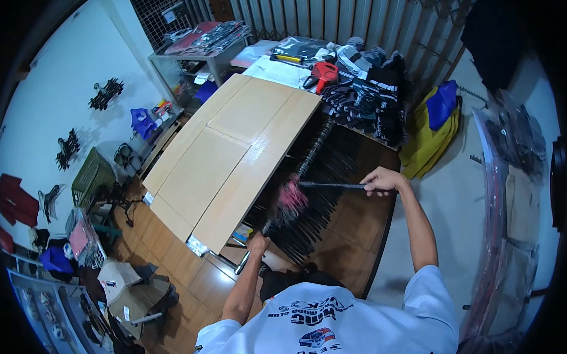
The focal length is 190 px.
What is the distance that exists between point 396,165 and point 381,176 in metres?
2.198

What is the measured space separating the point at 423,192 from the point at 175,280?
7.261 ft

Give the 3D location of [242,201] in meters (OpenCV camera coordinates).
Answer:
(-0.136, 0.079, 0.600)

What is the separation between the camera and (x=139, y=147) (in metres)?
1.640

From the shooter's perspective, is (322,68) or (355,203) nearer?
(322,68)

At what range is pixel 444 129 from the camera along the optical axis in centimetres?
76.1

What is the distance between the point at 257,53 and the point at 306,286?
1415 mm

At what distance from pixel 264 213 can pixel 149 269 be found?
1.689 meters

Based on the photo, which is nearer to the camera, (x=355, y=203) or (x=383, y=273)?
(x=383, y=273)

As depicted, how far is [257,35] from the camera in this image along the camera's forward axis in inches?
76.45

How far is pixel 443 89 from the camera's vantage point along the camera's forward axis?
67.3 centimetres

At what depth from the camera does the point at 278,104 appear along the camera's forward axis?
759mm

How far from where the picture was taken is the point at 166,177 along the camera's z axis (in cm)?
66.3

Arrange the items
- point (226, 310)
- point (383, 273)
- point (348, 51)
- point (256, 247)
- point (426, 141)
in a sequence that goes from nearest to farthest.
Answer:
point (226, 310)
point (256, 247)
point (348, 51)
point (426, 141)
point (383, 273)

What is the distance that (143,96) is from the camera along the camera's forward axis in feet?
4.783

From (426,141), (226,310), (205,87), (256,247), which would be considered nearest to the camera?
(226,310)

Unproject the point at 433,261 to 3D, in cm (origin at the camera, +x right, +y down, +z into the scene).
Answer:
(36.4, 19.7, 30.4)

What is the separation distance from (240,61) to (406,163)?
1402 mm

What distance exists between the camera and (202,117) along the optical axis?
2.541 ft

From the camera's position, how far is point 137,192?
5.908 ft

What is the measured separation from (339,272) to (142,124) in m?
2.341

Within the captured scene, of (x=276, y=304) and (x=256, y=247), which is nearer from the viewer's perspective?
(x=276, y=304)

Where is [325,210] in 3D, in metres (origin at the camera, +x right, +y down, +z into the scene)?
(0.213, 0.168, 0.912)
